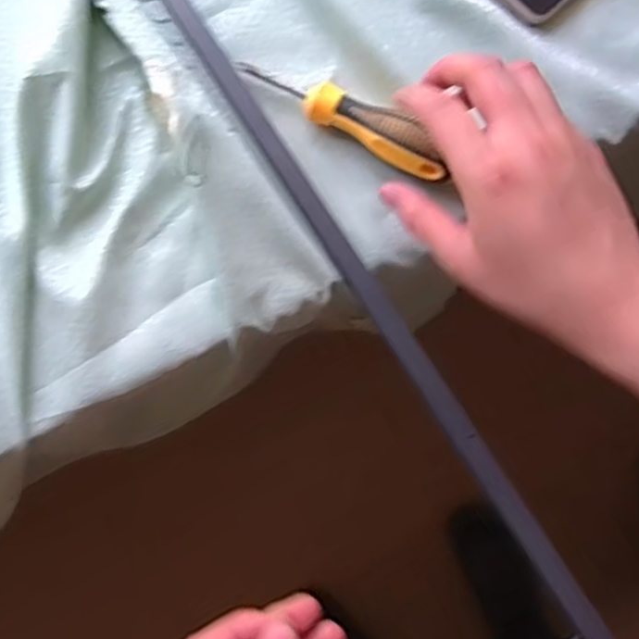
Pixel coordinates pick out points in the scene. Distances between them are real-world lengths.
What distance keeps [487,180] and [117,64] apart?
0.259 meters

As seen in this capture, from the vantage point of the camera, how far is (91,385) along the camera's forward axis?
15.26 inches

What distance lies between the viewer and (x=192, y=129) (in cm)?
37.9

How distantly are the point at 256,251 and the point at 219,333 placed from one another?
0.182 ft

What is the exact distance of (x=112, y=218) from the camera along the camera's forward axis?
15.70 inches

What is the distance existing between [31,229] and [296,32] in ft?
0.716

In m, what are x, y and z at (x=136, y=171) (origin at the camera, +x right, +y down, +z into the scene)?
(-0.119, -0.096, 0.401)

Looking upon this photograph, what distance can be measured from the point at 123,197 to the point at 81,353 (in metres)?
0.100

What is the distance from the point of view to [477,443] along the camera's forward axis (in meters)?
0.392

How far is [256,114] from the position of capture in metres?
0.401

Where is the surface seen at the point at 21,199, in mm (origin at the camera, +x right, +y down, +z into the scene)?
(-188, -76, 388)

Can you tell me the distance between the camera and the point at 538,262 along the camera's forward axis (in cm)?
30.7

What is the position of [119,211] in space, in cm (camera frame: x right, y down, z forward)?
(-12.9, -7.0, 39.9)

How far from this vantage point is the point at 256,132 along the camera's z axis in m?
0.402

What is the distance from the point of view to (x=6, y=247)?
38.5 cm

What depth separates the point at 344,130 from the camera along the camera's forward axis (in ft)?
1.315
